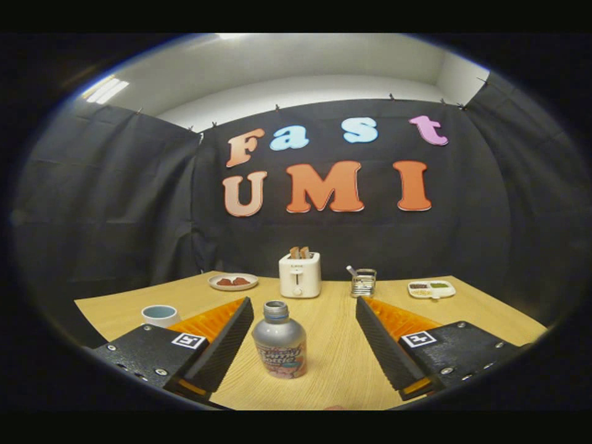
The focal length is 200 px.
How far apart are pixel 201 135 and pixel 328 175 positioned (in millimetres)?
973

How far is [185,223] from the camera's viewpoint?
1038 mm

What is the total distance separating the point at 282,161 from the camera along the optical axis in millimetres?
976

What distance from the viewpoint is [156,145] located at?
859 mm

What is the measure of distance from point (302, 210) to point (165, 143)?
929mm

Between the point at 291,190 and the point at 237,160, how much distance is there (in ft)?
1.365

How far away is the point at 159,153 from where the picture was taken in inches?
34.81

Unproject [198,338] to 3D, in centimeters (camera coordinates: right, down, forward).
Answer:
(-4.6, 6.2, 7.1)

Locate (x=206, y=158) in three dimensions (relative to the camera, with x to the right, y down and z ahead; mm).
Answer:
(-555, -457, 1118)

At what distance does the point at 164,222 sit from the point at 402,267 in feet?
3.892

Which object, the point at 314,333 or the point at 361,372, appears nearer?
the point at 361,372

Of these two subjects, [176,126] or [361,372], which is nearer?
[361,372]

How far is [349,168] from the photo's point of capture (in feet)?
2.831

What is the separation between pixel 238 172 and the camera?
3.495ft

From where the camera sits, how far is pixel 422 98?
864mm

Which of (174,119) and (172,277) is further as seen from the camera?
(174,119)

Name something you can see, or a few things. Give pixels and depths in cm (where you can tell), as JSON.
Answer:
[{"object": "small silver bottle", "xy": [280, 339], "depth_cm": 19.9}, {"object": "divided white dish", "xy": [431, 289], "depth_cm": 50.6}, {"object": "pale blue cup", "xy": [160, 315]}, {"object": "wooden table", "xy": [330, 351], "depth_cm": 29.8}, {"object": "small wire rack", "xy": [364, 282]}]

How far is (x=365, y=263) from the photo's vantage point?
2.691 ft
